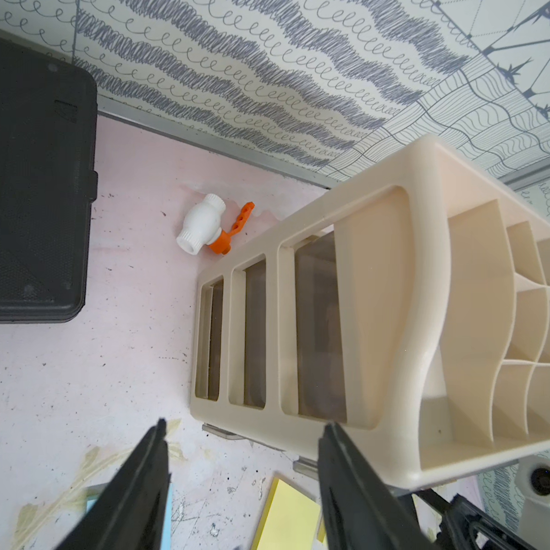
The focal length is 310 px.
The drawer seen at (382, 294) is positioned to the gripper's right.
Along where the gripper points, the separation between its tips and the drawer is eight centimetres.
